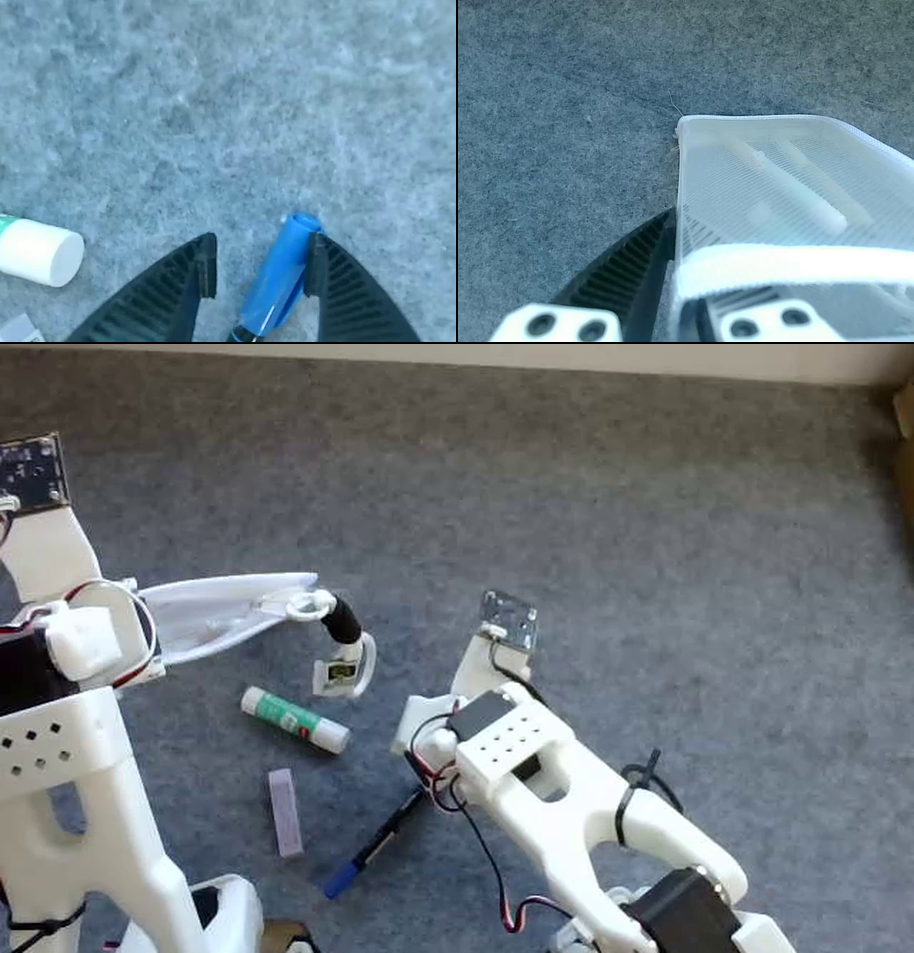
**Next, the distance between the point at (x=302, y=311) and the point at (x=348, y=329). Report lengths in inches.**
3.3 inches.

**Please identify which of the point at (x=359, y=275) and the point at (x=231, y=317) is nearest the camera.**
The point at (x=359, y=275).

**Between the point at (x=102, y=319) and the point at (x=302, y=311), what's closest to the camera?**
The point at (x=102, y=319).

